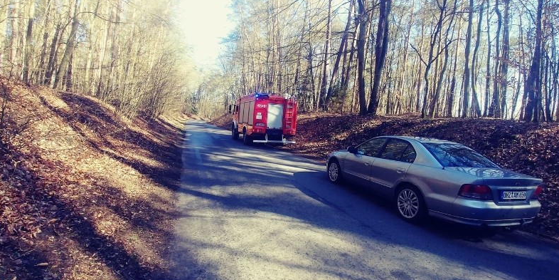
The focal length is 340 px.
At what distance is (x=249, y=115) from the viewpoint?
17938 millimetres

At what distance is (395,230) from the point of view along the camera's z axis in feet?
18.2

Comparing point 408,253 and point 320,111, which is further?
point 320,111

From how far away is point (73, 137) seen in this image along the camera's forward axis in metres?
8.93

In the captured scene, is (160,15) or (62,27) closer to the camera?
(62,27)

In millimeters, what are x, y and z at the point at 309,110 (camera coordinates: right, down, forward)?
(2566, -2542, 28545)

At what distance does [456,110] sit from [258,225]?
137ft

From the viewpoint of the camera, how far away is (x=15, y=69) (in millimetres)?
8351

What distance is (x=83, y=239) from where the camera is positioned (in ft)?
14.1

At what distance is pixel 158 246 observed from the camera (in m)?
4.56

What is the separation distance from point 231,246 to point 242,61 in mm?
40609

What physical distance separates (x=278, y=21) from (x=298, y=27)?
1620 centimetres

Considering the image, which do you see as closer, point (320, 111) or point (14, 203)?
point (14, 203)

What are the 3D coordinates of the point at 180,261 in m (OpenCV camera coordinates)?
(-1.23, 1.50, 4.17)

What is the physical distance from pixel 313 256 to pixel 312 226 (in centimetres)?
109

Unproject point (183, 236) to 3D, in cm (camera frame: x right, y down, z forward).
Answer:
(-141, 141, 492)

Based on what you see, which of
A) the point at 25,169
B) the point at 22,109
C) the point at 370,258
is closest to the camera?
the point at 370,258

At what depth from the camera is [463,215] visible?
514 centimetres

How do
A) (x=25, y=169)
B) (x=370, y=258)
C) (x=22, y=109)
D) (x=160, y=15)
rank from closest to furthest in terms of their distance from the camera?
(x=370, y=258)
(x=25, y=169)
(x=22, y=109)
(x=160, y=15)

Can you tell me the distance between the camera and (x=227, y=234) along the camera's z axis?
504cm

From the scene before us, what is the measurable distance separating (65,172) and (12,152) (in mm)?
888

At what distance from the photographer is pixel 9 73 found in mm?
6932

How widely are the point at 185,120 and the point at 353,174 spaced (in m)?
53.4
